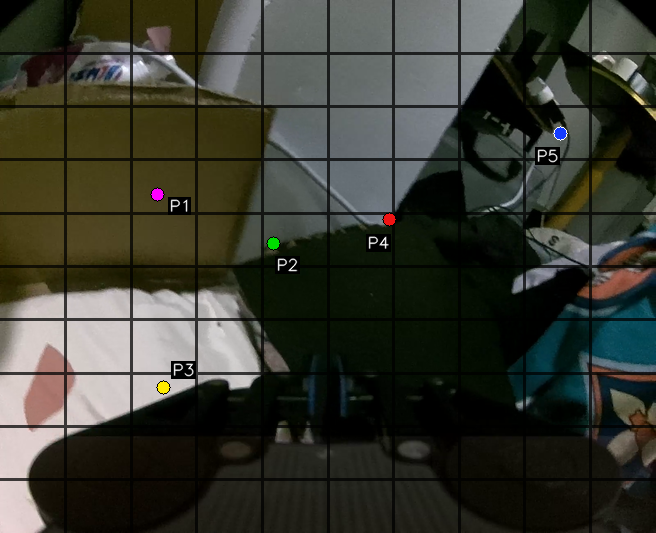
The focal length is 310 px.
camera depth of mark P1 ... 20.5 centimeters
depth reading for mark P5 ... 120.0 centimeters
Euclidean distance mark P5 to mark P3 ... 206.3 centimeters
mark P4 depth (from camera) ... 38.2 centimeters
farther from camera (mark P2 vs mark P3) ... mark P2
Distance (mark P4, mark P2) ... 15.9 centimeters
